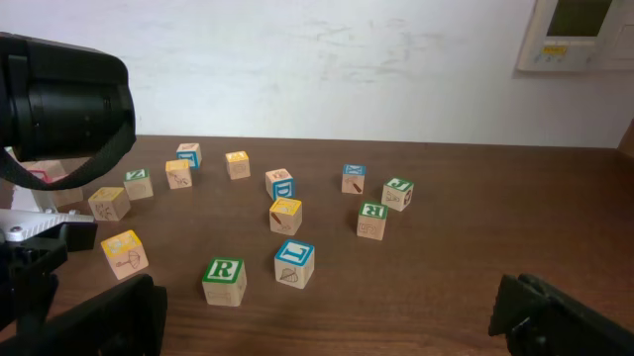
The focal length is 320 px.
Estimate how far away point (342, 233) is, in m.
0.393
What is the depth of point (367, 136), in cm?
65.6
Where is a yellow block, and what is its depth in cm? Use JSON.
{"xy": [122, 242], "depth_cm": 32.7}
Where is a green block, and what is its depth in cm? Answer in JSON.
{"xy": [223, 270], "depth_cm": 28.7}
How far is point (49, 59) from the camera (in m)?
0.169
